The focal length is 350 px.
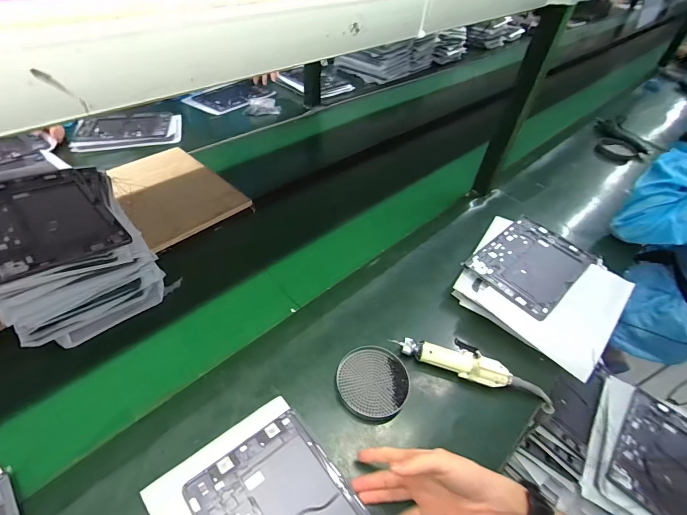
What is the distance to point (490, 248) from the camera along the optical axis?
72.7cm

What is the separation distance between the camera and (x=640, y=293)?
3.249 ft

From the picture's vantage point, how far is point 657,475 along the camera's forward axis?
660mm

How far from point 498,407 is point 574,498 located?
0.312 m

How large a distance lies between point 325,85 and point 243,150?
0.396 metres

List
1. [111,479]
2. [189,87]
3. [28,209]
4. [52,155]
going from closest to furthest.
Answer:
[189,87], [111,479], [28,209], [52,155]

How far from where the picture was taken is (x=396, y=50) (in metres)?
1.356

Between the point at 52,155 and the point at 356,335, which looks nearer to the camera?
the point at 356,335

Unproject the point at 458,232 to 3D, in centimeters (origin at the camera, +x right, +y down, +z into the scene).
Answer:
(26.4, -5.7, 82.5)

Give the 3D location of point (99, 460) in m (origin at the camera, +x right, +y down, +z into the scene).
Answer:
(-0.314, 0.261, 0.442)

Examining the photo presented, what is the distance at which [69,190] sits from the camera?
59.4 centimetres

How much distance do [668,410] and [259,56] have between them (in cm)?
102.8

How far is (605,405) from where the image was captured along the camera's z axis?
757mm

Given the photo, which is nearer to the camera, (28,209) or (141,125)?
(28,209)

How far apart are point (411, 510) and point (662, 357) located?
3.321 feet

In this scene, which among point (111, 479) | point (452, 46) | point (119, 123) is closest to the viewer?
point (111, 479)

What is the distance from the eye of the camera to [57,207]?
1.830 ft

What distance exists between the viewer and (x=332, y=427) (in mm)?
510

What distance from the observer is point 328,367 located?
575 mm

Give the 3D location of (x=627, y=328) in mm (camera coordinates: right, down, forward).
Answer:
(784, 197, 992)

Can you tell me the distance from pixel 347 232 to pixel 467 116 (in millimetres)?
616

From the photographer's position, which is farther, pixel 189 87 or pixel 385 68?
pixel 385 68

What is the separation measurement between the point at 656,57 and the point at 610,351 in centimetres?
132.1
